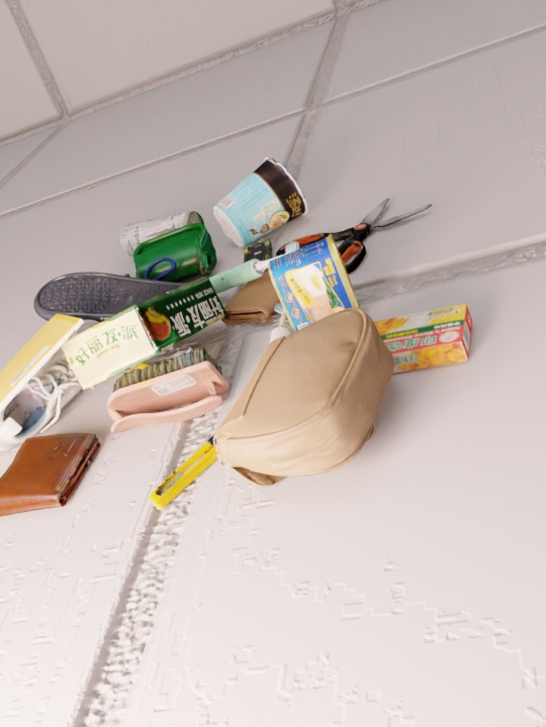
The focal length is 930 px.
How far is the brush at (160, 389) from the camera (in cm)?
108.0
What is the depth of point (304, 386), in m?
0.85
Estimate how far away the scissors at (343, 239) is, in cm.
130.9
